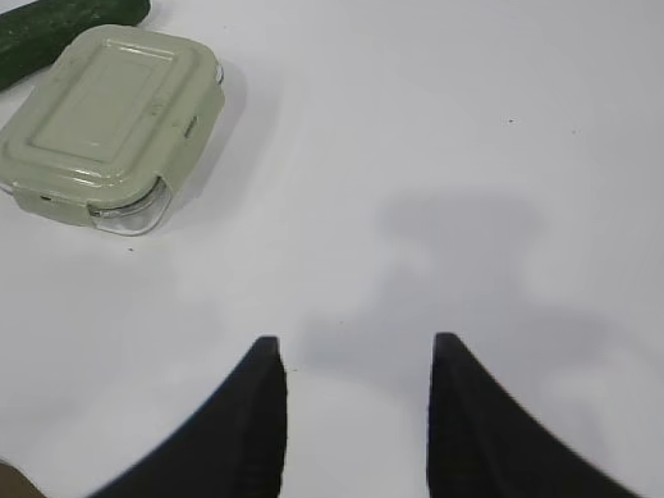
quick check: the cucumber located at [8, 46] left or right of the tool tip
left

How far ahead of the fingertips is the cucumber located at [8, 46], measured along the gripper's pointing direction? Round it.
14 in

